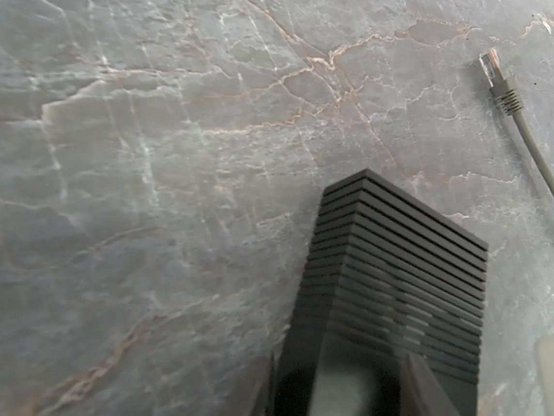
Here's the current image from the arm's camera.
Tell me the distance from the camera to the loose grey plug seen at [496, 78]. No need to be exact.
Answer: 19 cm
What depth would a depth sensor at the camera report for the spot at pixel [174, 286]? No need to be exact.
Answer: 10 cm
Give me the range from the camera to the spot at pixel [344, 232]. No need to be exact.
Answer: 10 cm
how far is the loose grey plug seen at [496, 78] from the spot at pixel [411, 63] in real life
No need to be exact.
Answer: 7 cm
the depth at the spot at pixel [338, 336]? No need to be exact.
Answer: 9 cm
Can you tell how far the spot at pixel [411, 63] is from the camera? No need to be exact.
Answer: 17 cm
